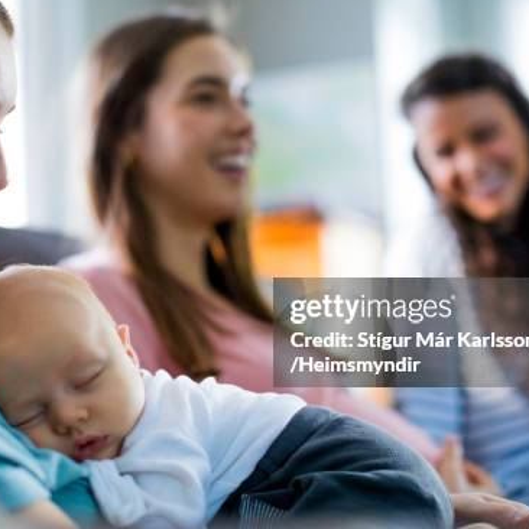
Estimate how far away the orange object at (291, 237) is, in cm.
285.0
